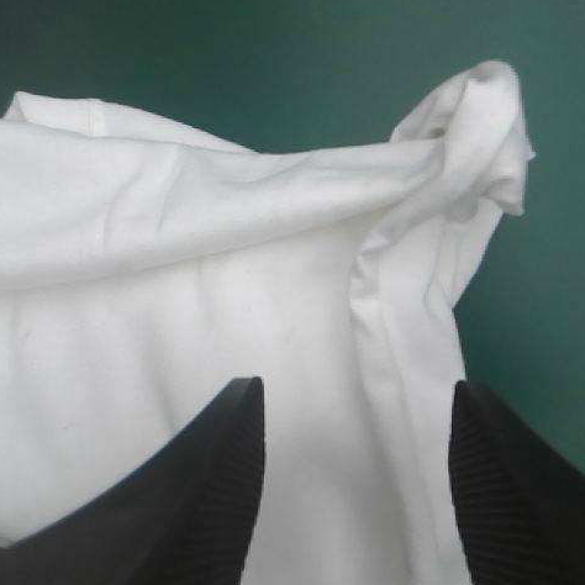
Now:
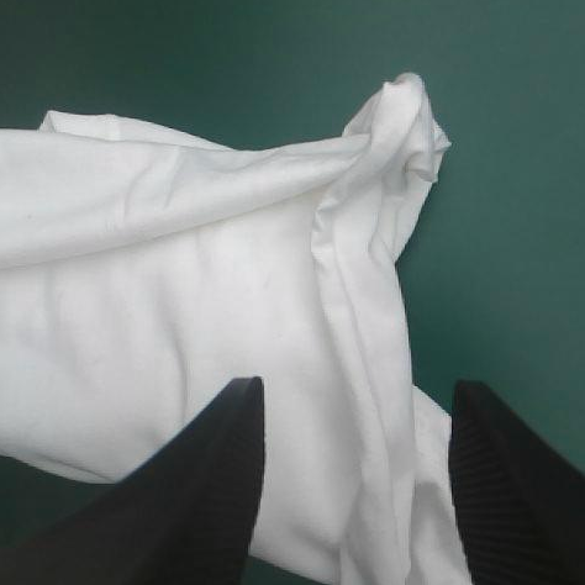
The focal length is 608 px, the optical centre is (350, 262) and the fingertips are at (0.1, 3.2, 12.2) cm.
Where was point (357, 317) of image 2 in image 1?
[405, 393]
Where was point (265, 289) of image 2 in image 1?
[287, 344]
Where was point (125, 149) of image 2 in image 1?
[109, 149]
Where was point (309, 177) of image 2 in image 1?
[349, 202]
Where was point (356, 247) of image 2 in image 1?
[407, 297]
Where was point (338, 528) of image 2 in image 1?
out of view
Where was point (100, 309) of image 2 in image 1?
[73, 357]
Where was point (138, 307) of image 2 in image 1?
[121, 359]
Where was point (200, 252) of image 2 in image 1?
[202, 289]
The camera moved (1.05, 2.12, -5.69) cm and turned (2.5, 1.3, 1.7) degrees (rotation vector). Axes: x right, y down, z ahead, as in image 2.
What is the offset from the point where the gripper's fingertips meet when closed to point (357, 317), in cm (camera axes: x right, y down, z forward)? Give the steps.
Same point in image 1: (405, 393)
Lens distortion: small
Corrected for the turn = (405, 393) rotated by (-2.5, -1.3, -1.7) degrees = (396, 419)
Shift in y = 419 - 317 = 102 px
Pixels from centre = 419 - 262 = 157 px
Depth = (focal length × move down - pixels from centre × move ahead) / shift = (608 × 2.12 - 157 × (-5.69)) / 102 = (1288.96 - (-893.33)) / 102 = 2182.29 / 102 = 21.4 cm
Right of the camera = (x - centre x) × depth / focal length = (357 - 350) × 21.4 / 608 = 0.2 cm
Down from the camera = (y - centre y) × depth / focal length = (317 - 262) × 21.4 / 608 = 1.9 cm
From the fingertips = (right, down, depth) - fingertips = (0.2, 1.9, 21.4) - (0.1, 3.2, 12.2) = (0.1, -1.3, 9.2) cm
Between the fingers? no
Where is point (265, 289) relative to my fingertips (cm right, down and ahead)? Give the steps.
Same point in image 1: (287, 344)
Lens distortion: small
Corrected for the turn = (287, 344) rotated by (-2.5, -1.3, -1.7) degrees = (275, 373)
Shift in y = 373 - 289 = 84 px
Pixels from centre = 373 - 262 = 111 px
Depth = (focal length × move down - pixels from centre × move ahead) / shift = (608 × 2.12 - 111 × (-5.69)) / 84 = (1288.96 - (-631.59)) / 84 = 1920.55 / 84 = 22.9 cm
Right of the camera = (x - centre x) × depth / focal length = (265 - 350) × 22.9 / 608 = -3.2 cm
Down from the camera = (y - centre y) × depth / focal length = (289 - 262) × 22.9 / 608 = 1.0 cm
From the fingertips = (right, down, depth) - fingertips = (-3.2, 1.0, 22.9) - (0.1, 3.2, 12.2) = (-3.3, -2.2, 10.7) cm
Between the fingers? no
